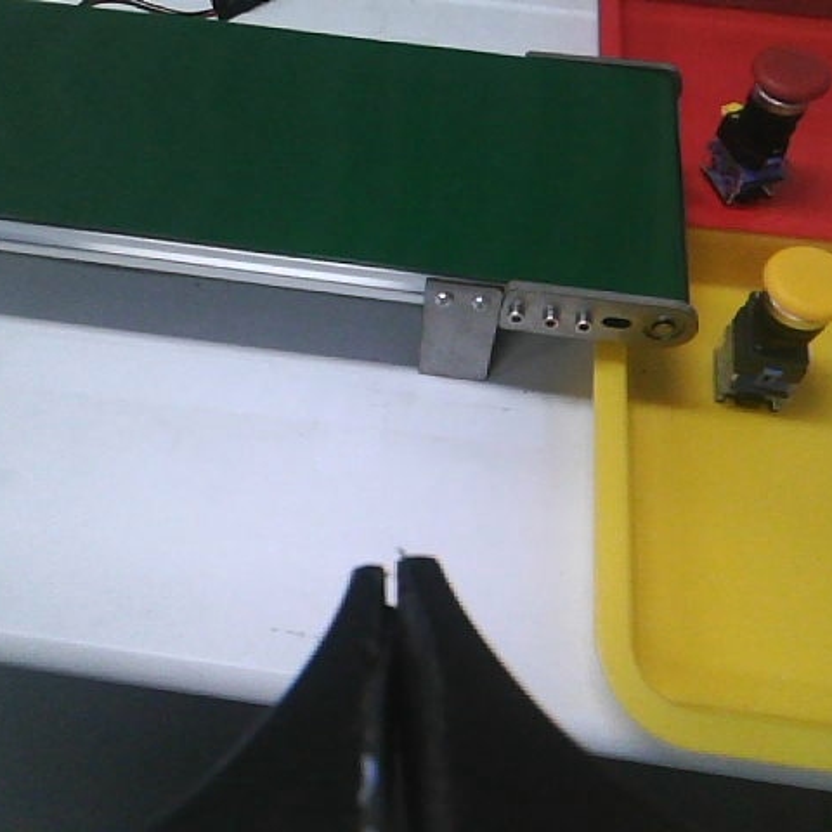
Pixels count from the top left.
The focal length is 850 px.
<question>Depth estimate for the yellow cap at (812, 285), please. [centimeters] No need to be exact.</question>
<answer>The yellow cap at (812, 285) is at a depth of 35 cm.</answer>
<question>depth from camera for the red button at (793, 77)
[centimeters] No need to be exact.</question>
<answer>The range from the camera to the red button at (793, 77) is 42 cm.</answer>
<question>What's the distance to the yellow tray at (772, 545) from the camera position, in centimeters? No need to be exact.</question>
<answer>From the lens, the yellow tray at (772, 545) is about 36 cm away.</answer>
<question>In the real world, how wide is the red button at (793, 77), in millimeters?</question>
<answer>The breadth of the red button at (793, 77) is about 36 mm.</answer>
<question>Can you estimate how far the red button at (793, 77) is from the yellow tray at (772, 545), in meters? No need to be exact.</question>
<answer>The distance of the yellow tray at (772, 545) from the red button at (793, 77) is about 0.23 m.</answer>
